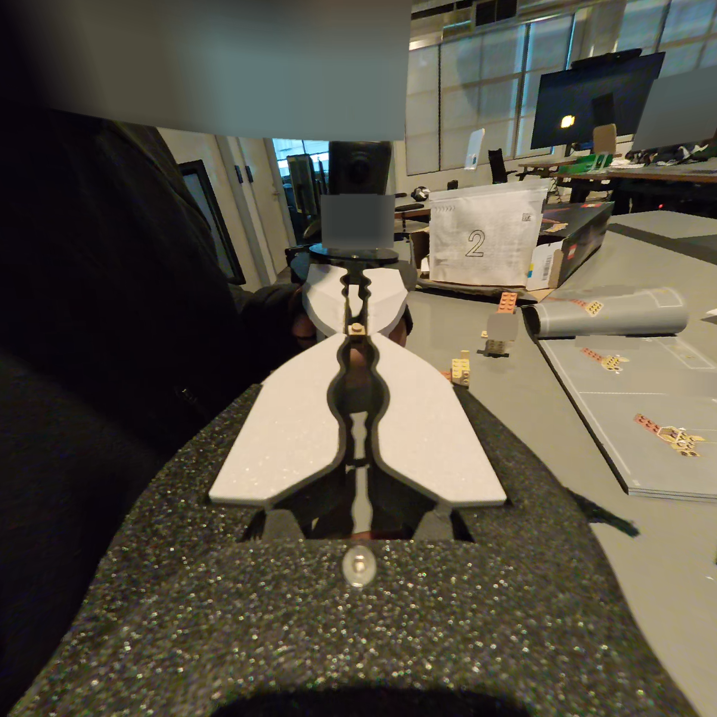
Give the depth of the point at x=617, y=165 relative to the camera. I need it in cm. 292.0 centimeters
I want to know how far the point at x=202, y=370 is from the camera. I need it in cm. 26.2 centimeters
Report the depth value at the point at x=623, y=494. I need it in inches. 7.2 inches
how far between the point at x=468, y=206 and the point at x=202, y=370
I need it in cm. 44.0 centimeters
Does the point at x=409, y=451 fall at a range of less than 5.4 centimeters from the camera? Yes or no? no
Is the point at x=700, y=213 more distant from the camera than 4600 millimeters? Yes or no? no
